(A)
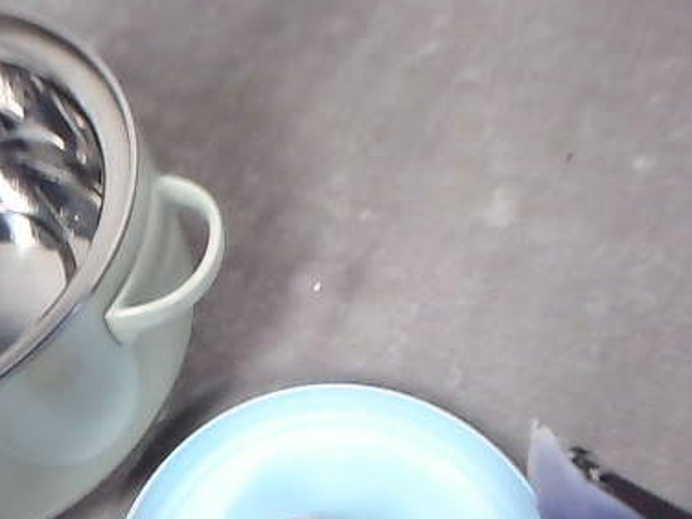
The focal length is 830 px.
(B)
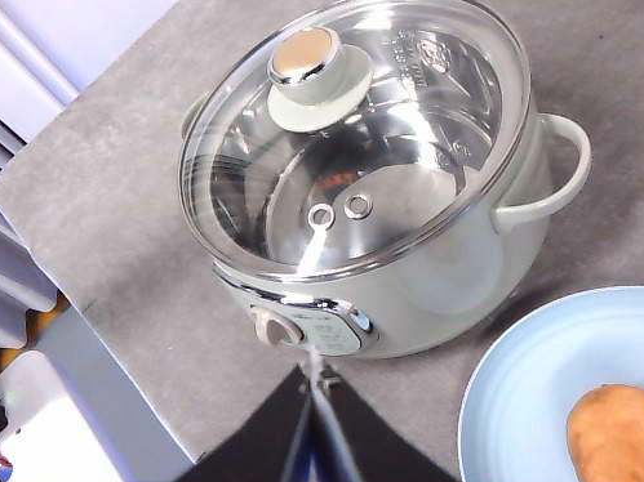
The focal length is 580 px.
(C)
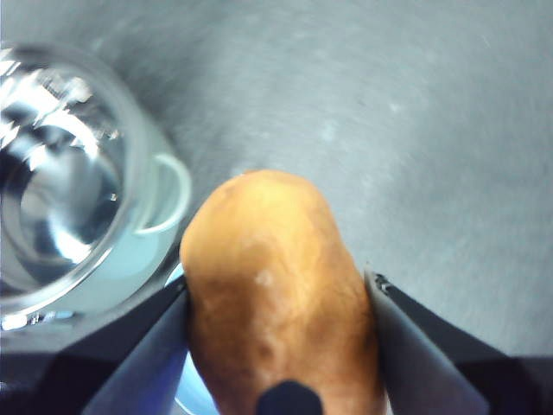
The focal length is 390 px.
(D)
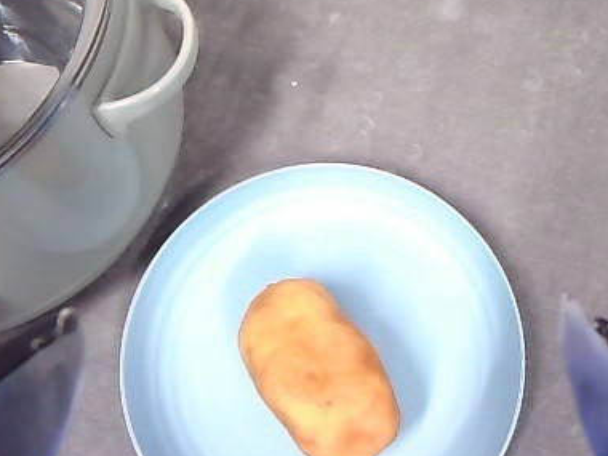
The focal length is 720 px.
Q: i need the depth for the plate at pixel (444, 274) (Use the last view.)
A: About 38.2 centimeters
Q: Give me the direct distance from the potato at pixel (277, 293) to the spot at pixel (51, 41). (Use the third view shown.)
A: About 54.9 centimeters
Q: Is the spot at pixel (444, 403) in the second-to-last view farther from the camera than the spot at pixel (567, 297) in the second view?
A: No
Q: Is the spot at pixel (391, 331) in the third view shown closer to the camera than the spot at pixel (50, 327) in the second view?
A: Yes
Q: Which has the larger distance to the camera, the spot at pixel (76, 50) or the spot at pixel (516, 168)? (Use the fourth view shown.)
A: The spot at pixel (516, 168)
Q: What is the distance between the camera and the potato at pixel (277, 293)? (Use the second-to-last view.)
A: About 9.4 centimeters
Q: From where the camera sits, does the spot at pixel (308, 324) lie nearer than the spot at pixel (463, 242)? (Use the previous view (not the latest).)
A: Yes
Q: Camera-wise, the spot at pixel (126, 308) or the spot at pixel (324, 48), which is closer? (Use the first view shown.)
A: The spot at pixel (126, 308)
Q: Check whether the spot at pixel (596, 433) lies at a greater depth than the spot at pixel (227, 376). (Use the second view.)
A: No
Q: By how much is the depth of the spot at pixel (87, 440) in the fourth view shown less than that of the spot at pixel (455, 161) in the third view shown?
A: 7.1 centimeters
